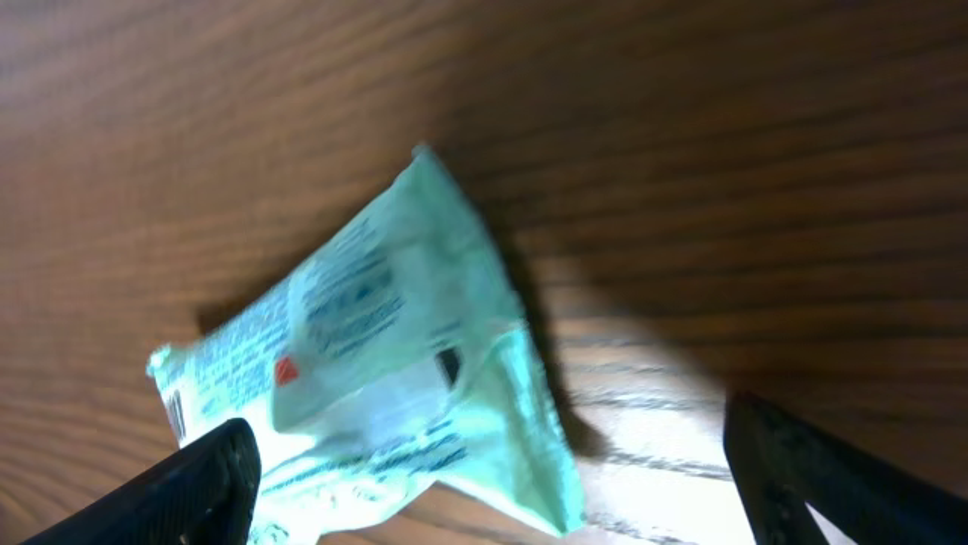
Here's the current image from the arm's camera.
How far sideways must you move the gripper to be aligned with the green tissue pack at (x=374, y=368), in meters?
Left by 0.022 m

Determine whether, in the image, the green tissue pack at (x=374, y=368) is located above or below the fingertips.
Above

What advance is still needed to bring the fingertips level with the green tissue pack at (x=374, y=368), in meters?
0.012 m

